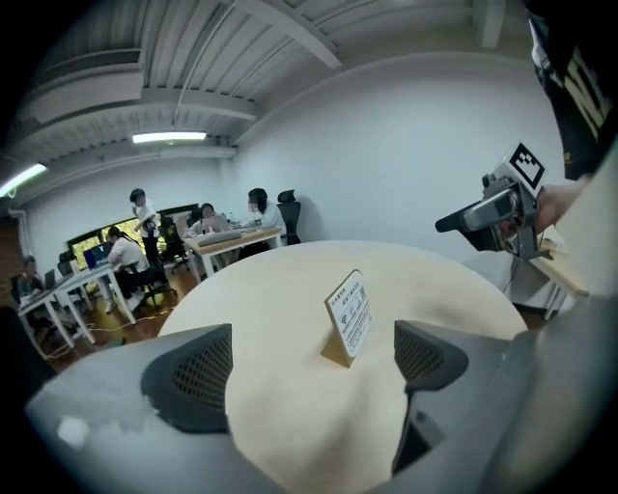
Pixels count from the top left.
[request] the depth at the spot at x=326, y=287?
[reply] 15.9 in
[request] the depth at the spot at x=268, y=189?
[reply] 95.1 in
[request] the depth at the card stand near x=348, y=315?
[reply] 7.4 in
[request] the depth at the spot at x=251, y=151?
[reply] 94.6 in
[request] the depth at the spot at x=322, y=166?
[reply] 67.1 in
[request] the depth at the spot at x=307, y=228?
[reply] 85.2 in
